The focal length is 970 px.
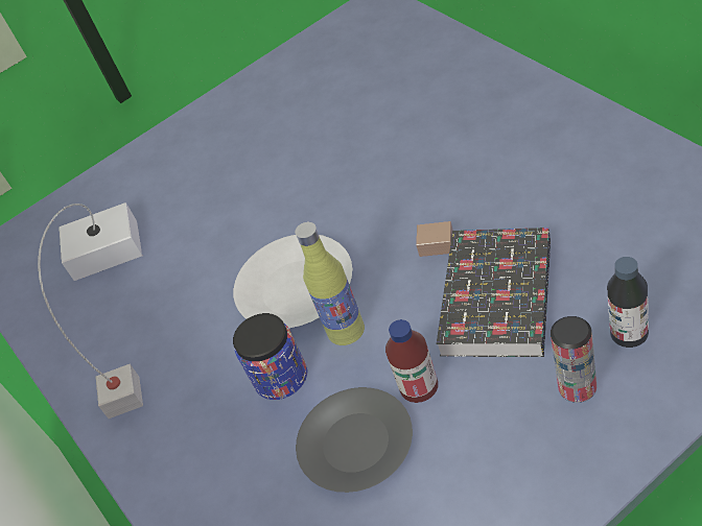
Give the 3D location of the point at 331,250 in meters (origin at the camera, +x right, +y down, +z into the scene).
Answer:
(-0.032, -0.020, 1.604)

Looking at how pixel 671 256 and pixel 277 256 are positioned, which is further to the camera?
pixel 277 256

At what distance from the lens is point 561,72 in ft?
9.00

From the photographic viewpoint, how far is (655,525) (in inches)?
71.45

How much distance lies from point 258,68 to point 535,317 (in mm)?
922

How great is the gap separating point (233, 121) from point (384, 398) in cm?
77.2

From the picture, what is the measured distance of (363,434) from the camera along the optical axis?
1369 mm

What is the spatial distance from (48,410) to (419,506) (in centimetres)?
136.7

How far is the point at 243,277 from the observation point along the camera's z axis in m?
1.61

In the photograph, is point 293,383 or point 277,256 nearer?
point 293,383

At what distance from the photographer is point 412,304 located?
59.44 inches

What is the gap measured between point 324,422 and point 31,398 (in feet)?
4.16

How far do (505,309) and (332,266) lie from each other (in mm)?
263

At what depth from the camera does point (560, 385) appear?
1312 mm

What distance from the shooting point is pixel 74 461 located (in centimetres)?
224.9

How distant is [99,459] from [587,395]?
72.2cm

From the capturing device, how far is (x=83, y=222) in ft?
5.74

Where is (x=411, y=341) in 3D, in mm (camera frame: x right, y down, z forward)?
(81, 107, 1310)

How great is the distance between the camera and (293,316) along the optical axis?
1.54 m

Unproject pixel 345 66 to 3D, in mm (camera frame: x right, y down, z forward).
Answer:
(-12, -399, 1962)
